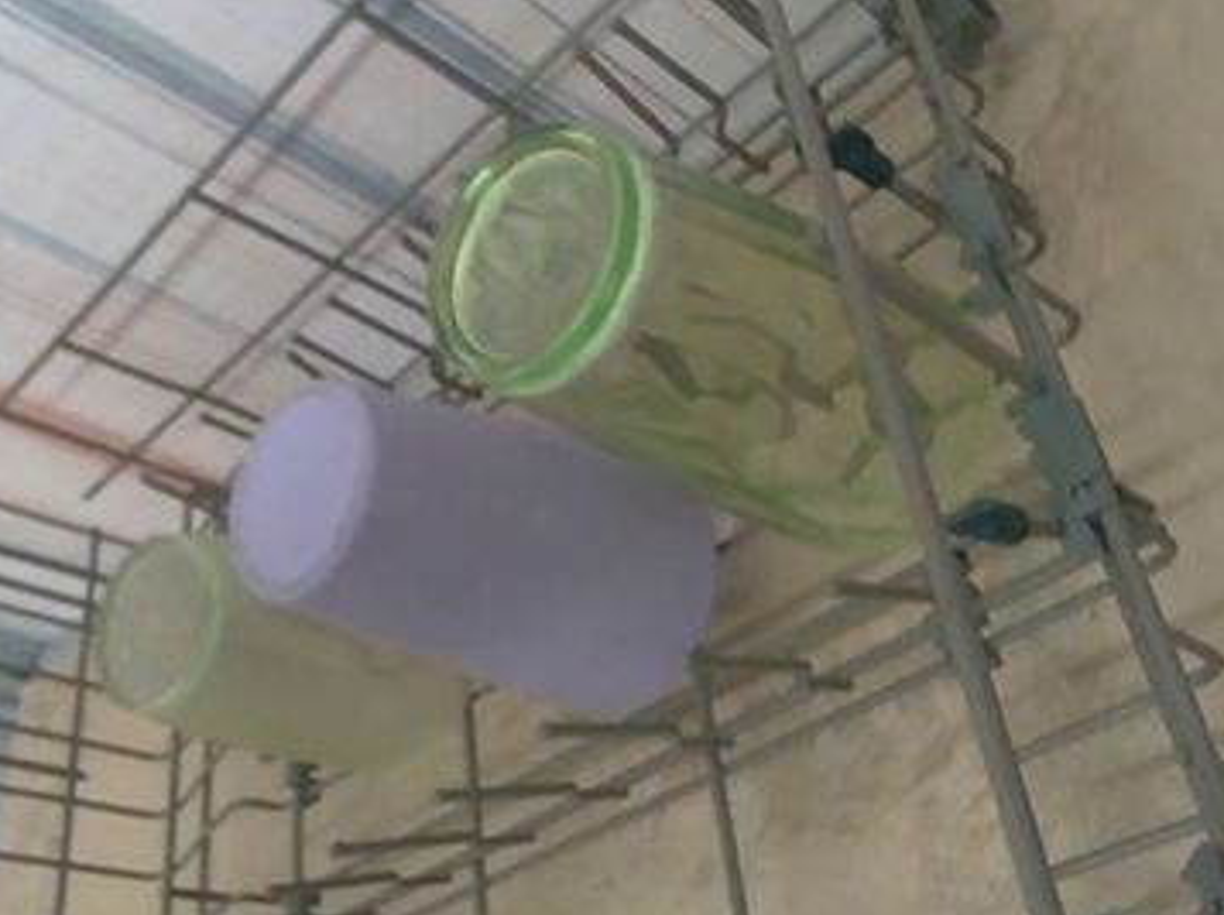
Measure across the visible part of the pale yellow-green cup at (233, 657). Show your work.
Real size ≈ 12.5 cm
Edge pixels: (107, 585), (413, 760)
Size in the image = √((413 − 107)² + (760 − 585)²) = 353 px
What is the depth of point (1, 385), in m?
0.717
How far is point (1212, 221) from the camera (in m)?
0.377
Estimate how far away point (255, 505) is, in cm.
36.3
